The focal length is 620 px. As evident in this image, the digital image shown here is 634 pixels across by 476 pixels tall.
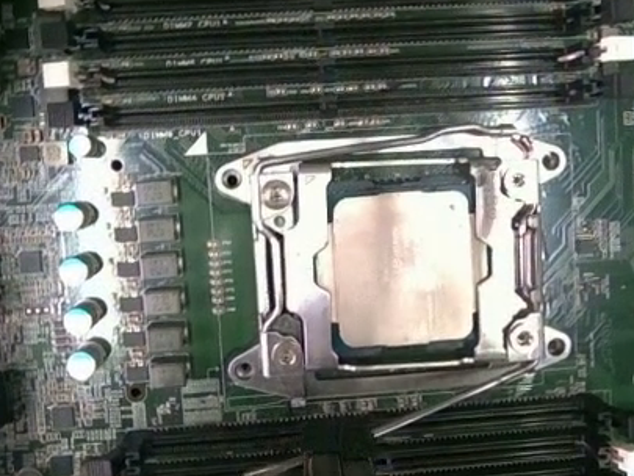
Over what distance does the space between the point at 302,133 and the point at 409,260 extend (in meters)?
0.05

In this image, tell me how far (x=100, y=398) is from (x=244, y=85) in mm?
102

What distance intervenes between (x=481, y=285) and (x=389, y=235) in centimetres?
3.1

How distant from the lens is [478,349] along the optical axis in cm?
18.4

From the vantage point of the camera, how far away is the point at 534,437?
0.19 m

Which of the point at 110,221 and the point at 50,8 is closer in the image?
the point at 50,8

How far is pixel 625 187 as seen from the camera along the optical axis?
7.49 inches

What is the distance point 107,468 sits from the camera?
0.545 ft

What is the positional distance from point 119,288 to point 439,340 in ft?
0.31

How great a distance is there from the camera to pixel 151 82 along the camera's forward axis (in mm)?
173

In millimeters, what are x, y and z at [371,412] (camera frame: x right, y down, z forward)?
(16, 53, 189)

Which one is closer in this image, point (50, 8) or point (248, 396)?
point (50, 8)

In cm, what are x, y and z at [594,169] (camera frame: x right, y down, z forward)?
(8.4, -2.1, 18.9)

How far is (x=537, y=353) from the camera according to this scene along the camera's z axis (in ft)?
0.62

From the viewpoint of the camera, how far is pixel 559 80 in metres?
0.18

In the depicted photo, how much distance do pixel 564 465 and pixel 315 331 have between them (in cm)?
8.8

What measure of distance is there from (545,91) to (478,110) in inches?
0.81

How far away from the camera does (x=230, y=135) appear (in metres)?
0.18

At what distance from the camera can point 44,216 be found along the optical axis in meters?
0.18

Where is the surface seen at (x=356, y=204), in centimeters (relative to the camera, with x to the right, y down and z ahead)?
(1.1, -1.0, 17.6)
